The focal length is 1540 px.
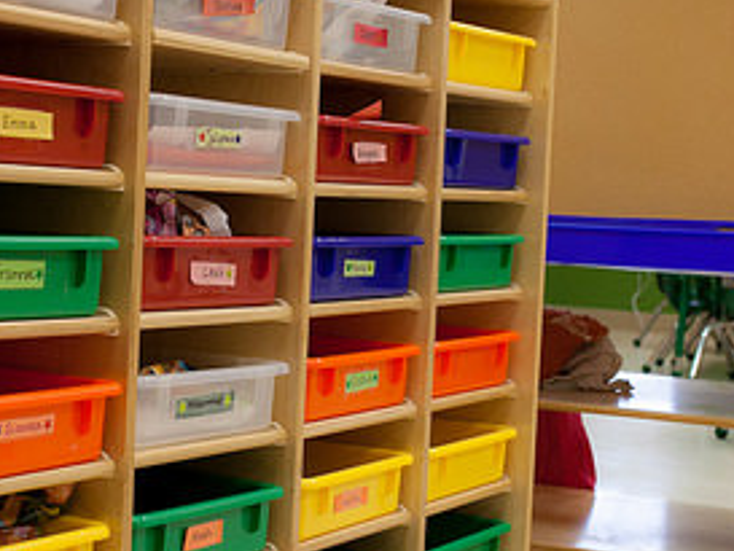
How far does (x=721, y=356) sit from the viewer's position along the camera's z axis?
932cm

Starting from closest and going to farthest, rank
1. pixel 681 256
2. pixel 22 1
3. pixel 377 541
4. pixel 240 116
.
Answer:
pixel 22 1
pixel 240 116
pixel 377 541
pixel 681 256

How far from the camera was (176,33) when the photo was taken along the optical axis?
2501 mm

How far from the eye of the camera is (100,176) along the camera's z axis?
2.36 metres

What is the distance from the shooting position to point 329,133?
298cm

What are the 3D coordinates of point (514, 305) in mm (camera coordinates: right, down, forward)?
(350, 71, 3711)

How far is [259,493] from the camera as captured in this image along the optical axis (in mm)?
2766

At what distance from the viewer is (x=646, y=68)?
424 centimetres

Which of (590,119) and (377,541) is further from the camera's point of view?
(590,119)

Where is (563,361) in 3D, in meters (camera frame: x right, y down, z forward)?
(0.55, 0.24, 4.40)

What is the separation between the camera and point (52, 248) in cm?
229

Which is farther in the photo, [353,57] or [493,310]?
[493,310]

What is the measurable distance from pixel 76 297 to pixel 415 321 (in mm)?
1081

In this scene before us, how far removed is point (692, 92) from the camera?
13.7ft

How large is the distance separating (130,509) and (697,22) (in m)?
2.38

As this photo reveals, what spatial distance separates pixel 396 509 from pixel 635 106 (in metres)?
1.51

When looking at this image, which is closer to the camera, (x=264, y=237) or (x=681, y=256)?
(x=264, y=237)

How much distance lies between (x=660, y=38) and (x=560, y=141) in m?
0.38

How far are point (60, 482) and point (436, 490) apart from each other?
4.12 ft

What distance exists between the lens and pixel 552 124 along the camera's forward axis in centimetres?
400

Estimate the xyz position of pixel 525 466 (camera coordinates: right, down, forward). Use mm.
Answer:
(377, 457, 3722)

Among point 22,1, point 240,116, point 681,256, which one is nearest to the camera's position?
point 22,1

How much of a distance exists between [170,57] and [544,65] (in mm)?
1178
